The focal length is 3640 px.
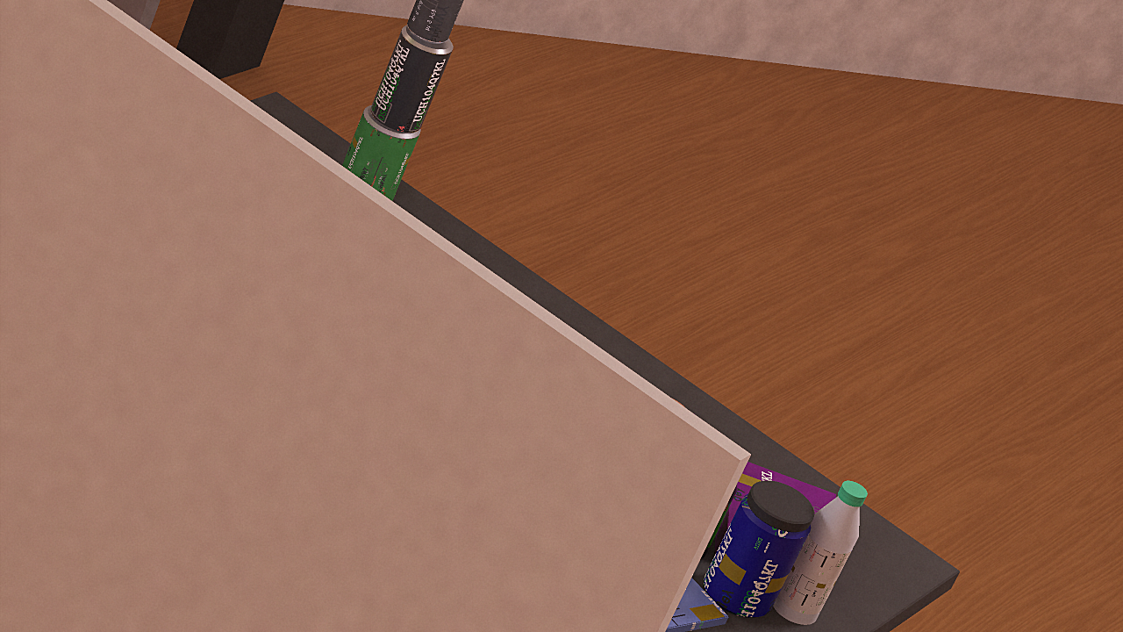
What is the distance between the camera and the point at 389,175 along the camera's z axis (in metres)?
4.462

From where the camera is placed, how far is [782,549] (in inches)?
156.49

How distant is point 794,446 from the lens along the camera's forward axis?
5.847 metres

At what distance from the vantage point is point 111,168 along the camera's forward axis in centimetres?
358.6

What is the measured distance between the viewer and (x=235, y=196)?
3.511 m

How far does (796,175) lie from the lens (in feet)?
21.878

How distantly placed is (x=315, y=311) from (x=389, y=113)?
0.955 metres

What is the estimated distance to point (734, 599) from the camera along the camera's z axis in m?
4.010

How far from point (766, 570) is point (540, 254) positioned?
2126mm

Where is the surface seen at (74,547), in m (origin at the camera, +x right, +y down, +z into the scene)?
(-0.501, 0.237, 3.741)

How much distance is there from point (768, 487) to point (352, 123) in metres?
2.336

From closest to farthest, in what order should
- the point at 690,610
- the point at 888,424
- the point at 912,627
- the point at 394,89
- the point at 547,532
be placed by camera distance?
the point at 547,532 → the point at 690,610 → the point at 394,89 → the point at 912,627 → the point at 888,424

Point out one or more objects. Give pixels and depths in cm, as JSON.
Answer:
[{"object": "jar", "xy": [759, 549], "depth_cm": 397.5}]

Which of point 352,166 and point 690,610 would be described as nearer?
point 690,610

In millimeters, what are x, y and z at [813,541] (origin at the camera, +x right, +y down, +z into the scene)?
(278, 248, 4012)

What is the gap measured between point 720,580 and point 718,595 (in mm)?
18

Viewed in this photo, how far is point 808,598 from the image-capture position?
13.253 feet

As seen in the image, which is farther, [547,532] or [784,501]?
[784,501]
